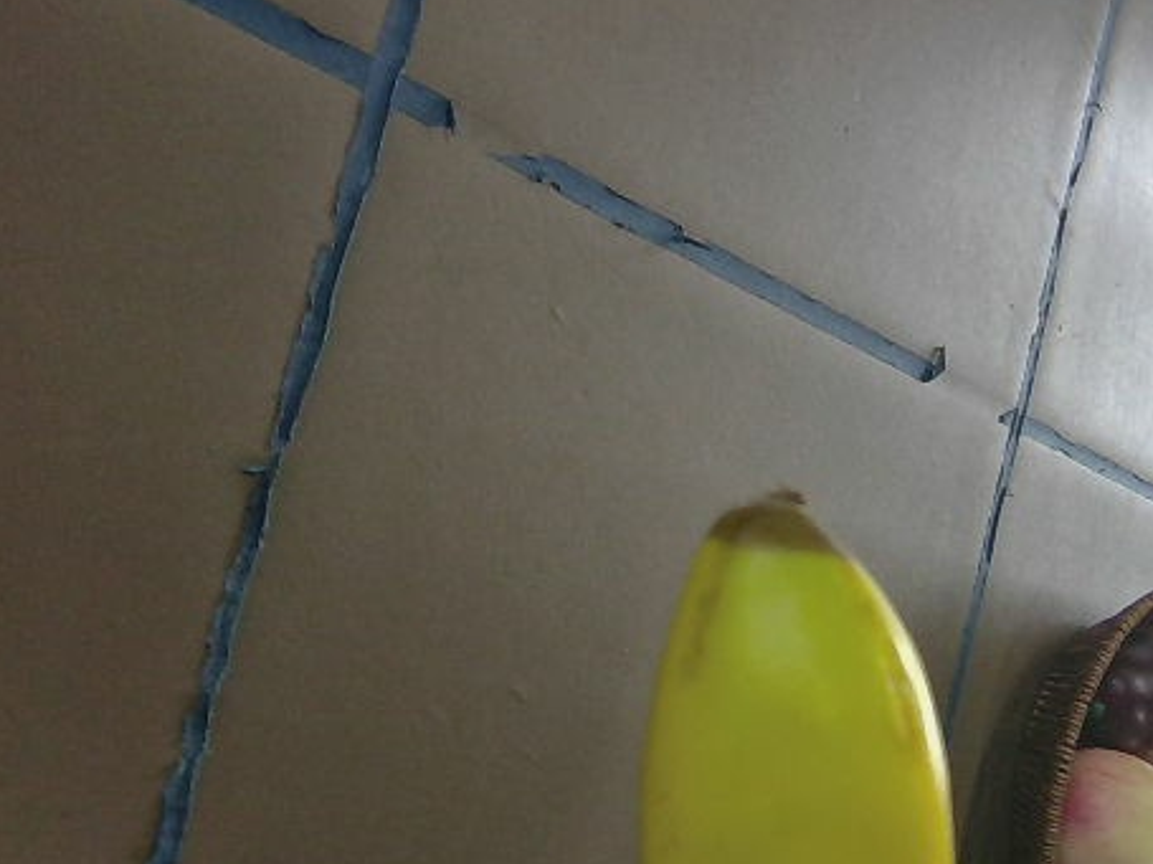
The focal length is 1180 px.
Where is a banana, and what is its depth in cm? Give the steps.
Location: (796, 804)
Opposite edges: (645, 770), (944, 761)
Size in pixels = √((944 - 645)² + (770 - 761)²) = 299 px
Real size ≈ 3.4 cm
Distance from the camera = focal length × real size / size in pixels = 1180 × 3.4 / 299 = 13.4 cm
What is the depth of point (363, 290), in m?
0.330
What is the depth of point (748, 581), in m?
0.136
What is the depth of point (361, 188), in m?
0.326
